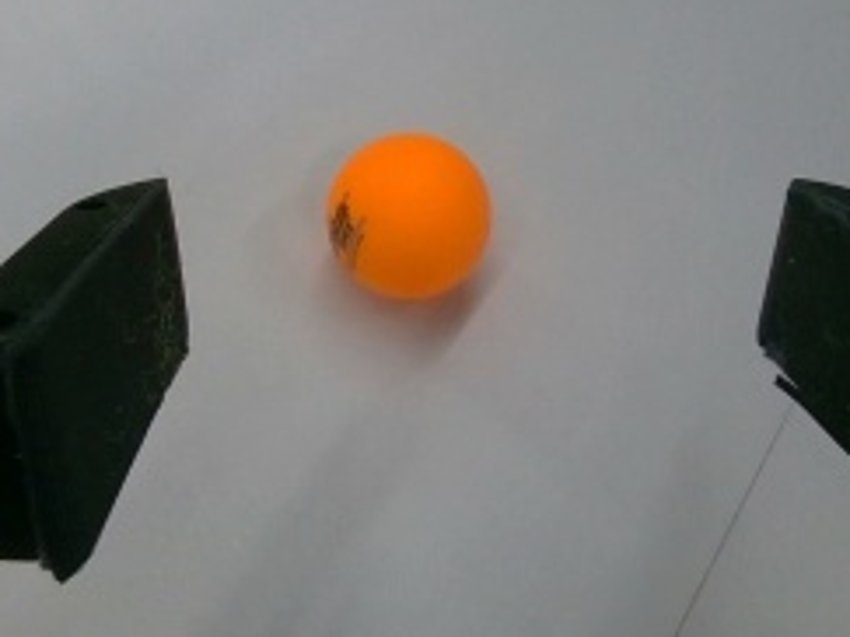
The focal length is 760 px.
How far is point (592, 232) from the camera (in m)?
0.216
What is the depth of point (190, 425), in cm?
17.4
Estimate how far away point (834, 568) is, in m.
0.181
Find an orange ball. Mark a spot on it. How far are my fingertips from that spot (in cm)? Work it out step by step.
Where the fingertips would meet: pixel (460, 258), depth ≈ 10.8 cm
Orange ball: pixel (407, 194), depth ≈ 16.8 cm
Ahead = object depth − fingertip depth = 16.8 − 10.8 = 6.0 cm
Right of the fingertips ≈ -0.9 cm
Down from the fingertips ≈ -1.7 cm
Total distance = √(ahead² + right² + down²) = √(6.0² + (-0.9)² + (-1.7)²) = 6.3 cm
